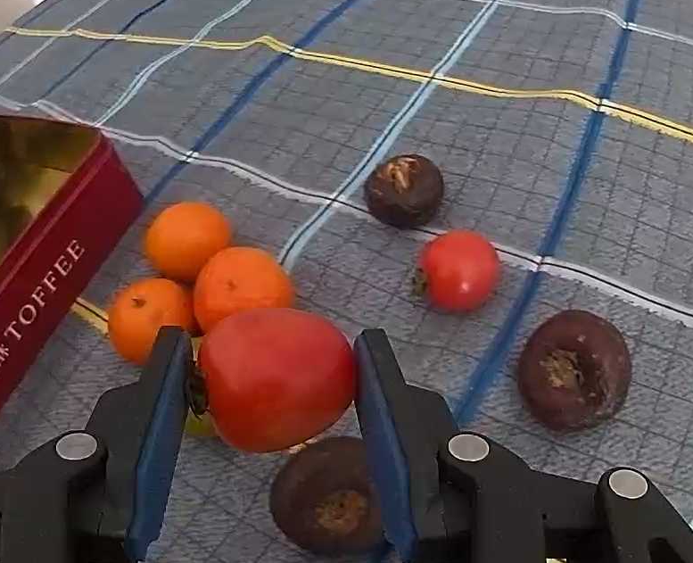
Operator: What distance is the surface at <448, 466> from the camera at?
(a) 15 cm (b) 8 cm
Robot: (b)
Operator: What distance is the surface at <384, 318> from the camera at?
(a) 22 cm (b) 47 cm (c) 100 cm
Robot: (a)
Operator: What distance is the surface at <612, 170> from the camera at?
(a) 12 cm (b) 24 cm
Robot: (b)
Operator: What distance is the surface at <661, 303> from the camera at?
(a) 20 cm (b) 10 cm
Robot: (a)
Operator: What distance is the surface at <284, 237> from the camera at?
(a) 8 cm (b) 4 cm (c) 14 cm (d) 26 cm
Robot: (d)
Operator: What distance is the surface at <289, 493> from the camera at?
(a) 16 cm (b) 8 cm
Robot: (a)
